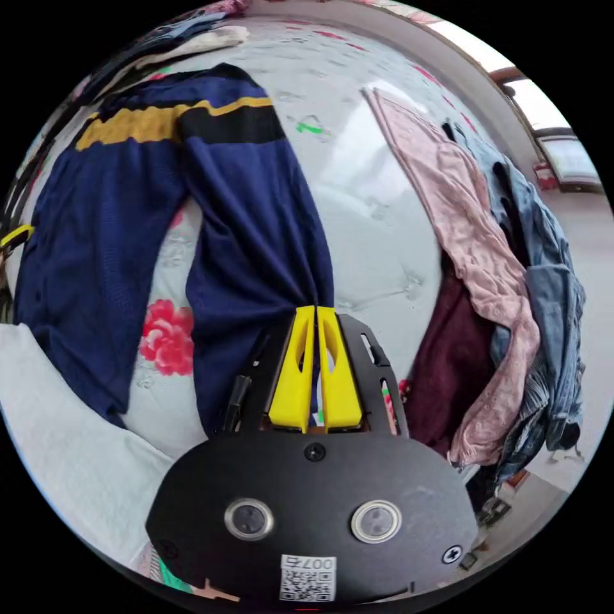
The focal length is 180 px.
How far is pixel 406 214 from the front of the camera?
221 mm

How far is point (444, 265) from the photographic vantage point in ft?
0.820

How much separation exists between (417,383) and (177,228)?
0.383 meters

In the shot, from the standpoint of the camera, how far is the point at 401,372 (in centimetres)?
25.2

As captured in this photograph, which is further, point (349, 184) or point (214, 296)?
point (349, 184)

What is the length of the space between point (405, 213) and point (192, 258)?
0.289 meters

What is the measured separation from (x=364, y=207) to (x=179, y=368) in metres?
0.295

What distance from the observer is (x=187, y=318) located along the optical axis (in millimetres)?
162

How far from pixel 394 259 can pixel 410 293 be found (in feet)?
0.184

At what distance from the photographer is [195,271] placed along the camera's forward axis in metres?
0.152

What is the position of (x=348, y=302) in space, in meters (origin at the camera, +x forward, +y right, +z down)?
(0.209, 0.048, -0.014)

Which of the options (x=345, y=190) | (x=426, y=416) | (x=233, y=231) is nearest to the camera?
(x=233, y=231)

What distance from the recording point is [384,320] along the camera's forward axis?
0.744ft

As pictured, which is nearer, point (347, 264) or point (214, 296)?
point (214, 296)

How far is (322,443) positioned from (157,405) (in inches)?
8.98

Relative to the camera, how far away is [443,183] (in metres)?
0.216

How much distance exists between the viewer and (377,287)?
21.8cm

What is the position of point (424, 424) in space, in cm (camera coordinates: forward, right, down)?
(23.9, 20.4, 19.3)

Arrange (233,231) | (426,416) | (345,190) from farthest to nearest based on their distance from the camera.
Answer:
(426,416), (345,190), (233,231)

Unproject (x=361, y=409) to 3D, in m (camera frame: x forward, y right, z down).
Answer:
(0.061, 0.021, 0.036)

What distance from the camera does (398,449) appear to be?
0.137 feet

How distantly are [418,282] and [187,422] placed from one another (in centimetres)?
37.0

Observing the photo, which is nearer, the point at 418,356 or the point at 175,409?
the point at 175,409
